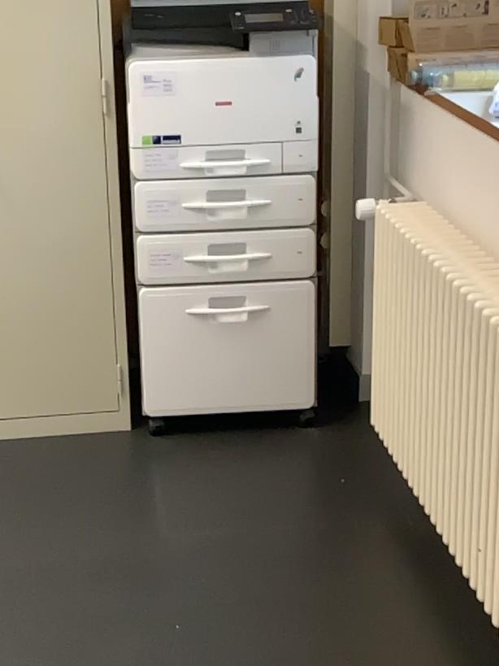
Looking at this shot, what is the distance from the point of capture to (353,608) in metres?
2.80

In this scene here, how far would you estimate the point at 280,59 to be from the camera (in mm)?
3356

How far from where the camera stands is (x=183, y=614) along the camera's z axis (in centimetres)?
279

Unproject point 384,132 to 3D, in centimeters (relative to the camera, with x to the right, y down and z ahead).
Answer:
(38, -56, 366)

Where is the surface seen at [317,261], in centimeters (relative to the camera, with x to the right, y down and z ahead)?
(19, -20, 358)

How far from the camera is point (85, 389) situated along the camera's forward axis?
3.65 metres

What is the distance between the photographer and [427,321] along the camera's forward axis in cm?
288

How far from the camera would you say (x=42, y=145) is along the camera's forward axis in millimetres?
3386

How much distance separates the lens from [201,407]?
12.0 feet

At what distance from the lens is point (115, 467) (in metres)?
3.48

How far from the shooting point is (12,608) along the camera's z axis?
9.22 ft
